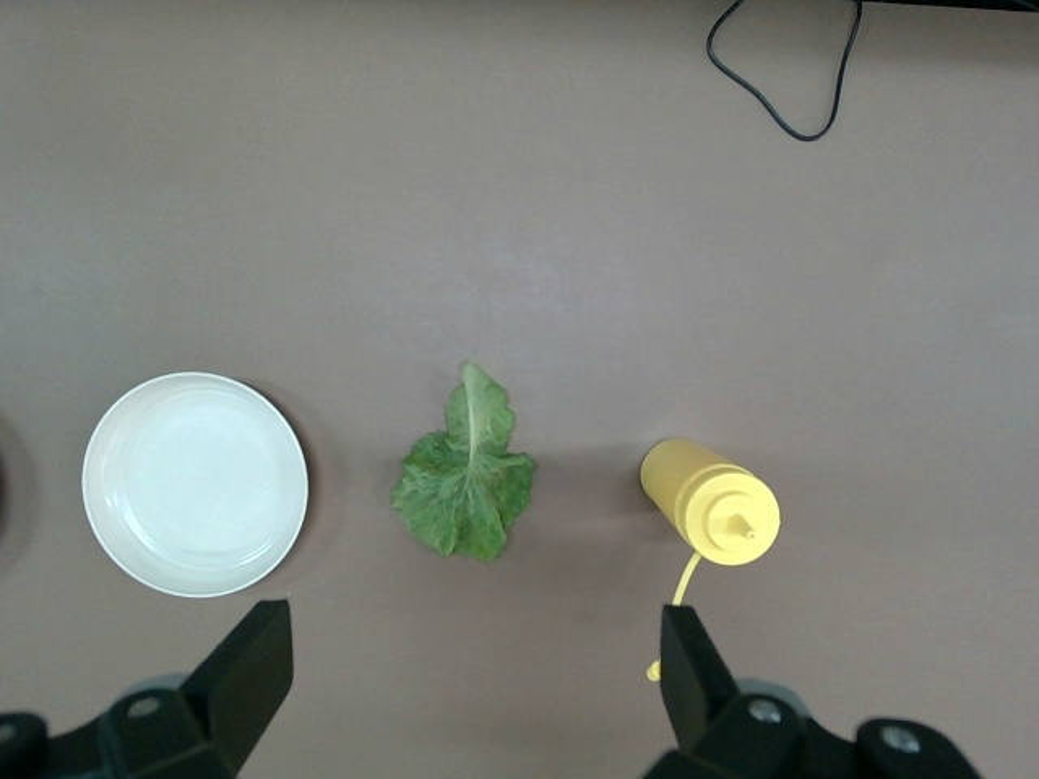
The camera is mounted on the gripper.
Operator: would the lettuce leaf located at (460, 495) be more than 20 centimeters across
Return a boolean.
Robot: false
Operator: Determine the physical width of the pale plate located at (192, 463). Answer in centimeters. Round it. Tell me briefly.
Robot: 20 centimeters wide.
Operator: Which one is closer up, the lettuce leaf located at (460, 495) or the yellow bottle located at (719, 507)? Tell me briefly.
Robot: Should be the yellow bottle.
